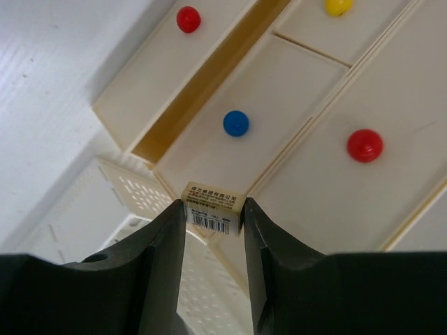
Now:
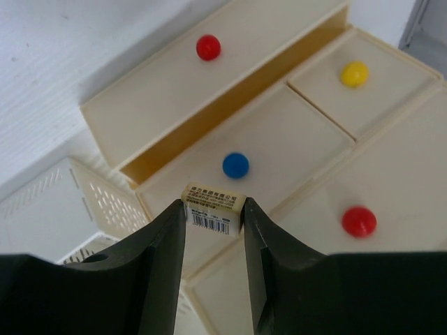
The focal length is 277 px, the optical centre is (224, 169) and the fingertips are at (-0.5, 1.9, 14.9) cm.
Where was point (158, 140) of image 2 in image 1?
[160, 117]
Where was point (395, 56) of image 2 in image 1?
out of view
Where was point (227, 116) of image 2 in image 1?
[220, 80]
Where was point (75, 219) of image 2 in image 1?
[110, 208]
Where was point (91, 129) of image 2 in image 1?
[104, 125]
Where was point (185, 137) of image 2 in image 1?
[185, 109]
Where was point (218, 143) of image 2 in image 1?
[217, 107]
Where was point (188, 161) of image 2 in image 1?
[194, 130]
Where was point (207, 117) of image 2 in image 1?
[200, 85]
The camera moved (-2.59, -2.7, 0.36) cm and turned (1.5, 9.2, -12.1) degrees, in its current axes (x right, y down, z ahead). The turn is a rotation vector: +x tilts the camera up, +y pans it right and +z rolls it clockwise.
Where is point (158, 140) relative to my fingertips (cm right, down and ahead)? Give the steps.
Same point in image 1: (160, 117)
Lens distortion: small
With the camera's turn undone = (160, 117) rotated by (-1.5, -9.2, 12.1) degrees = (124, 105)
Shift in y = 105 - 140 = -35 px
Pixels from centre = 105 - 169 = -64 px
Depth = (focal length × move down - pixels from centre × move ahead) / shift = (277 × (-2.7) - (-64) × 0.36) / (-35) = (-747.9 - (-23.04)) / (-35) = -724.86 / (-35) = 20.7 cm
Right of the camera = (x - centre x) × depth / focal length = (158 - 224) × 20.7 / 277 = -4.9 cm
Down from the camera = (y - centre y) × depth / focal length = (140 - 169) × 20.7 / 277 = -2.2 cm
Offset = (right, down, depth) - fingertips = (-4.9, -2.2, 20.7) - (-0.5, 1.9, 14.9) = (-4.4, -4.1, 5.8) cm
Between the fingers? no
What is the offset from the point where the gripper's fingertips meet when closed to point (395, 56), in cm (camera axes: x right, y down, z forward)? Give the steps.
Same point in image 1: out of view, so can't triangulate
Estimated depth ≈ 20.6 cm
Right of the camera ≈ 12.9 cm
Down from the camera ≈ -8.6 cm
Offset = (right, down, depth) - fingertips = (12.9, -8.6, 20.6) - (-0.5, 1.9, 14.9) = (13.4, -10.5, 5.7) cm
Between the fingers? no
